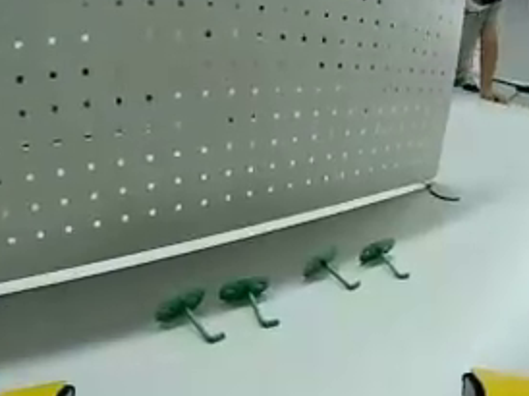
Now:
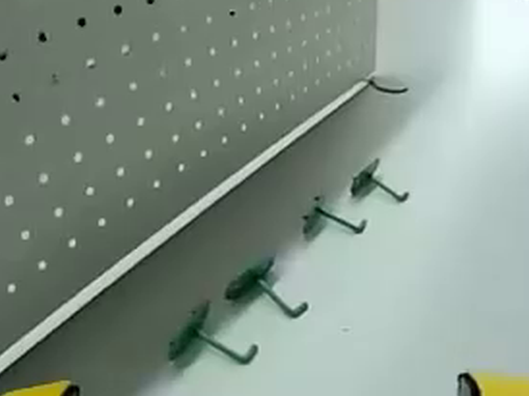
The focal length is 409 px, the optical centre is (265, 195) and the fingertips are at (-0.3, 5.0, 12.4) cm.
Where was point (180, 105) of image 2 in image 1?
[240, 149]
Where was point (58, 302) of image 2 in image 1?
[95, 258]
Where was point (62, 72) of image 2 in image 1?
[157, 95]
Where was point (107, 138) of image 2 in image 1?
[175, 153]
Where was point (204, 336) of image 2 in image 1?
[190, 315]
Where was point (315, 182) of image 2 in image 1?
[333, 244]
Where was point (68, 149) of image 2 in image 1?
[145, 150]
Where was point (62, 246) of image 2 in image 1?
[117, 217]
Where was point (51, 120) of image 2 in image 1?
[137, 126]
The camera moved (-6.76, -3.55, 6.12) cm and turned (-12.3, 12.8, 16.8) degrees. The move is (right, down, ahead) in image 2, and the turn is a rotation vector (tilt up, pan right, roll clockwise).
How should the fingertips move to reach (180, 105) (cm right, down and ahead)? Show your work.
Match in image 1: (240, 149)
Lens distortion: small
With the camera's turn undone = (240, 149) rotated by (12.3, -12.8, -16.8) degrees = (116, 78)
Shift in x = 116 - 180 = -64 px
Pixels from centre = 116 - 265 = -149 px
Depth = (focal length × move right - pixels from centre × move ahead) / shift = (409 × (-6.76) - (-149) × 6.12) / (-64) = (-2764.84 - (-911.88)) / (-64) = -1852.96 / (-64) = 29.0 cm
Right of the camera ≈ -6.2 cm
Down from the camera ≈ -6.6 cm
Offset = (right, down, depth) - fingertips = (-6.2, -6.6, 29.0) - (-0.3, 5.0, 12.4) = (-5.9, -11.6, 16.6) cm
Is that point where the fingertips would close? no
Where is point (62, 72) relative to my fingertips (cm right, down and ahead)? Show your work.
Match in image 1: (157, 95)
Lens distortion: too large to triangulate
Depth by eye ≈ 20.4 cm
Right of the camera ≈ -11.5 cm
Down from the camera ≈ -7.0 cm
Offset = (right, down, depth) - fingertips = (-11.5, -7.0, 20.4) - (-0.3, 5.0, 12.4) = (-11.2, -12.0, 8.0) cm
Is that point where the fingertips would close? no
